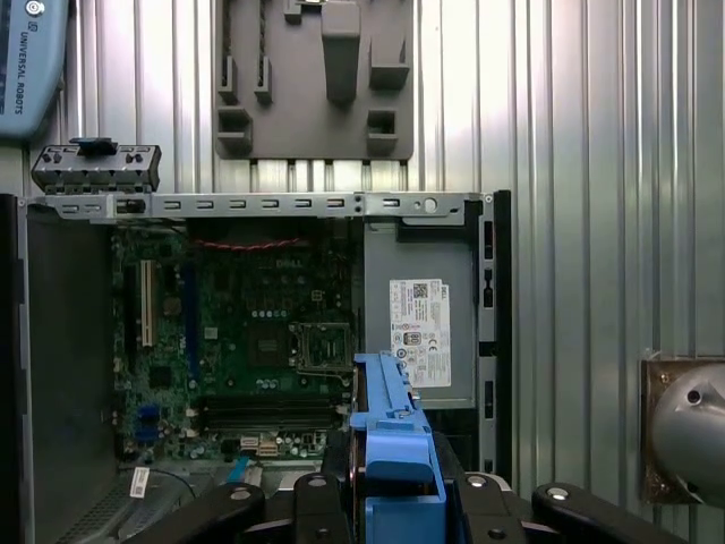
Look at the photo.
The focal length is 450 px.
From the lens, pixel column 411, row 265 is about 12.6 in away.
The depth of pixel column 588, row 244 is 19.2 in.
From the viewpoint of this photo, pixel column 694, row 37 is 19.4 in away.
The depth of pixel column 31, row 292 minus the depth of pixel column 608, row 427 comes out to -7.2 in.
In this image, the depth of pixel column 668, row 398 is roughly 18.6 in.
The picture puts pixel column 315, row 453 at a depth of 18.0 in.
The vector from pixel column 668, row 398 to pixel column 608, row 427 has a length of 2.7 in.
